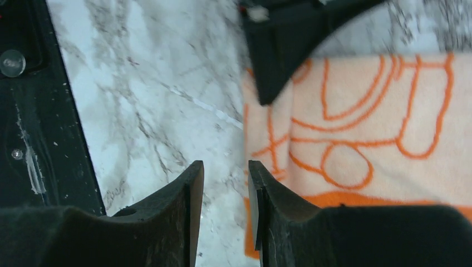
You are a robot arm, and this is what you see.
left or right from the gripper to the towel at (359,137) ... right
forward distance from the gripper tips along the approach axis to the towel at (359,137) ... 5.6 centimeters
